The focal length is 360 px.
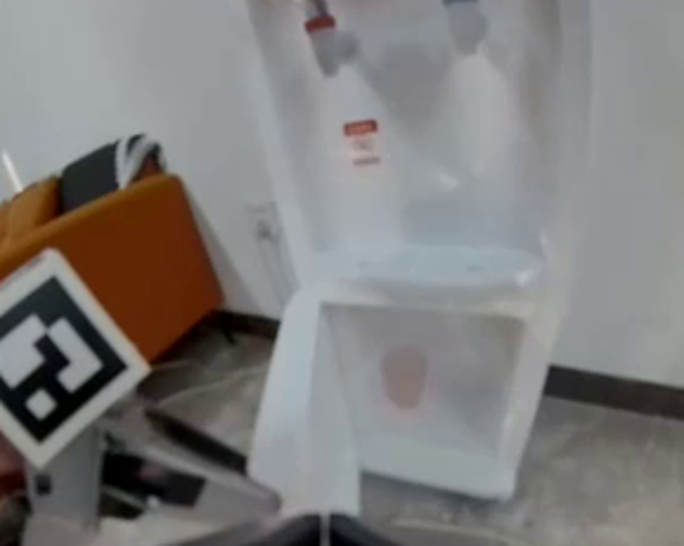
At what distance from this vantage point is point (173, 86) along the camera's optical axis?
74.1 centimetres

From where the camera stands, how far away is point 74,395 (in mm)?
117

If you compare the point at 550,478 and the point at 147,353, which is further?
the point at 147,353

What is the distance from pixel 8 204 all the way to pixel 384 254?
5.653ft

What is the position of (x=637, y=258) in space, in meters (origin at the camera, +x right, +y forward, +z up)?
(0.479, 0.497, 0.042)

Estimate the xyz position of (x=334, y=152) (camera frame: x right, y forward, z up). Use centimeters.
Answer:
(-0.7, 36.6, 12.4)

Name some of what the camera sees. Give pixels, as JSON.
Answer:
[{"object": "cabinet", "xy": [493, 436]}]

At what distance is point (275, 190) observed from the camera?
1.247 feet

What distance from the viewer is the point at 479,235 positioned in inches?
13.69

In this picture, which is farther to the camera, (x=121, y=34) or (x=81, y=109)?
(x=81, y=109)

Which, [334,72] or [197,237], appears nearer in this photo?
[334,72]

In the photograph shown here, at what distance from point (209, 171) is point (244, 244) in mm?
198

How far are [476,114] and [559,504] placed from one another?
24.13 inches

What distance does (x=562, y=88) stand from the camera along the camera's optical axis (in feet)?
0.79

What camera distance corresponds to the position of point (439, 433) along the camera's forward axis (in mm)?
602

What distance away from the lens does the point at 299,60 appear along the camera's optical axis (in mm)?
327

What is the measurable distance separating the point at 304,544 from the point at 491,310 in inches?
12.27

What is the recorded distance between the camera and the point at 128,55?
746 mm
